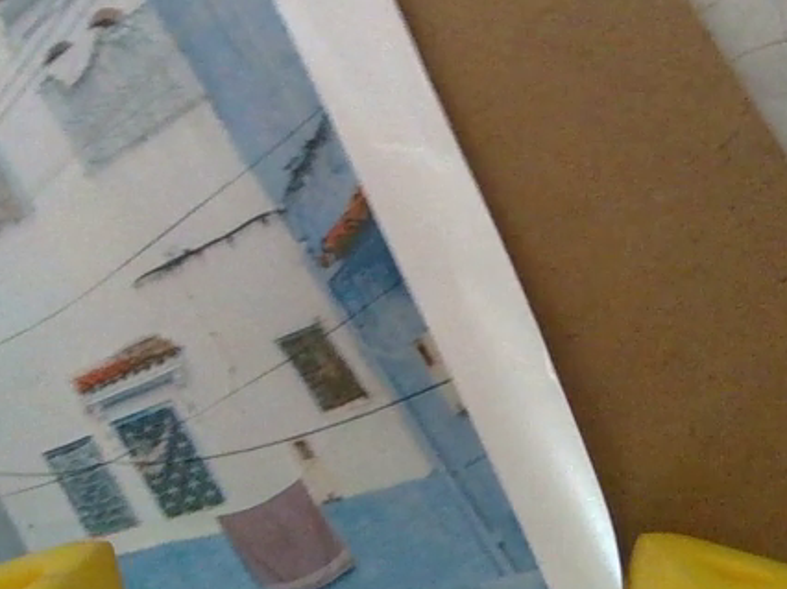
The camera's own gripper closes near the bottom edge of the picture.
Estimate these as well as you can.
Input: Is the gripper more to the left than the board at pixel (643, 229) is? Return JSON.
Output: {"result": true}
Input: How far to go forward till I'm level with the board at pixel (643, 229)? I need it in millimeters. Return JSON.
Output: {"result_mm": 14}
